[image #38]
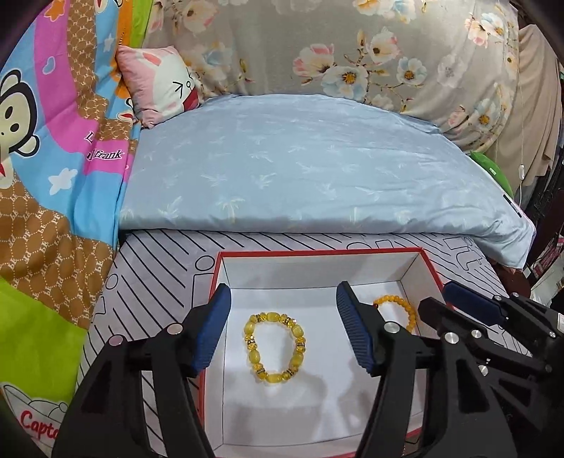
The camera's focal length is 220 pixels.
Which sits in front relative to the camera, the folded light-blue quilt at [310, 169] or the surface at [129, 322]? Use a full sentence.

Comparing the folded light-blue quilt at [310, 169] with the surface at [129, 322], the nearer to the camera is the surface at [129, 322].

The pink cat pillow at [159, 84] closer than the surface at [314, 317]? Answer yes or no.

no

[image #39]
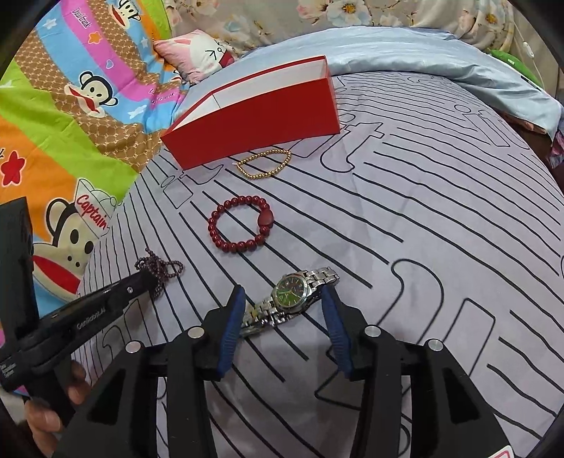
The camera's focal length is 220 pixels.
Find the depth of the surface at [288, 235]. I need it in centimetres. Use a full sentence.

Looking through the camera, the surface at [288, 235] is about 16.1 cm away.

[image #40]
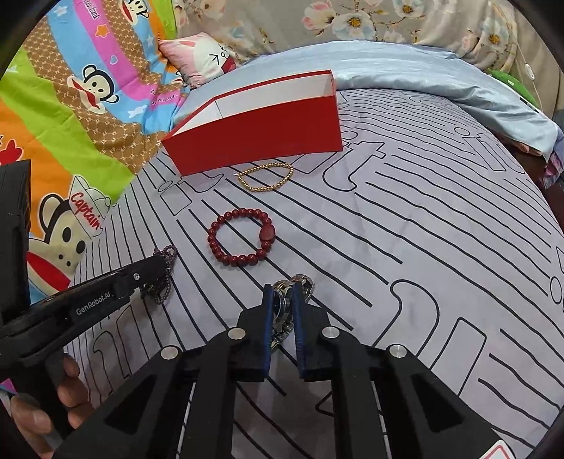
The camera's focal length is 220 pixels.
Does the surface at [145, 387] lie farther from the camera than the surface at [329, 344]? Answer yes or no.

no

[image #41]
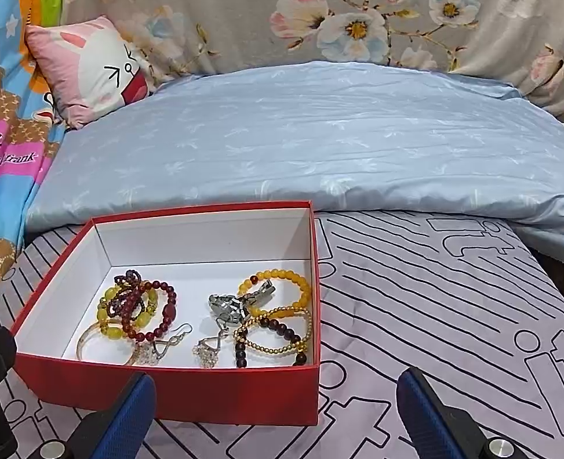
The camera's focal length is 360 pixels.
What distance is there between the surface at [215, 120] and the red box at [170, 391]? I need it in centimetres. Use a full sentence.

The vector from the surface at [215, 120] to the red box at [170, 391] has a length of 58.7 cm.

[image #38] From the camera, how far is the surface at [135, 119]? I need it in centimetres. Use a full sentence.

The surface at [135, 119] is at a depth of 52.0 cm.

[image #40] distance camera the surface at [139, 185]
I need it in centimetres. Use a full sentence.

The surface at [139, 185] sits 32.3 cm from the camera.

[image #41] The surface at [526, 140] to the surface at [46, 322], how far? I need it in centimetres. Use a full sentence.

The surface at [526, 140] and the surface at [46, 322] are 85.9 cm apart.

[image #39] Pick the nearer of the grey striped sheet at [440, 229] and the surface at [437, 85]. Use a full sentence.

Of the two, the grey striped sheet at [440, 229] and the surface at [437, 85], the one nearest the camera is the grey striped sheet at [440, 229].

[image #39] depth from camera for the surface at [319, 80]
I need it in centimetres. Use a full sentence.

The photo places the surface at [319, 80] at a depth of 16.6 cm.

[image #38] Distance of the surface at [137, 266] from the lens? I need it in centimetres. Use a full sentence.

Looking through the camera, the surface at [137, 266] is about 24.7 cm away.

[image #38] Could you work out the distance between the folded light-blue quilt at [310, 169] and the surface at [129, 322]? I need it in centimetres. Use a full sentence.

A straight line from the folded light-blue quilt at [310, 169] to the surface at [129, 322] would be 37.5 cm long.

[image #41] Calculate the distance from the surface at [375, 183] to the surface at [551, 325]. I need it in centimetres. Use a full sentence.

Taking depth into account, the surface at [375, 183] and the surface at [551, 325] are 25.3 cm apart.

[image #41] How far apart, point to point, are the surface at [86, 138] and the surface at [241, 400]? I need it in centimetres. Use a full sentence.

The surface at [86, 138] and the surface at [241, 400] sit about 73.3 cm from each other.

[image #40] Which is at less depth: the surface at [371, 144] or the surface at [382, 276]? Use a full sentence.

Of the surface at [371, 144] and the surface at [382, 276], the camera is closer to the surface at [382, 276].

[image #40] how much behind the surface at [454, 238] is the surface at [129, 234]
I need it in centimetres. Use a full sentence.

Along the optical axis, the surface at [129, 234] is offset behind the surface at [454, 238] by 11.3 cm.

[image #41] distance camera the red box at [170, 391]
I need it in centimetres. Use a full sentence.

The estimated depth of the red box at [170, 391] from the camera is 18.9 cm.

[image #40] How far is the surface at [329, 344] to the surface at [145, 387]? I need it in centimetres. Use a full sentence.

The surface at [329, 344] and the surface at [145, 387] are 6.6 cm apart.

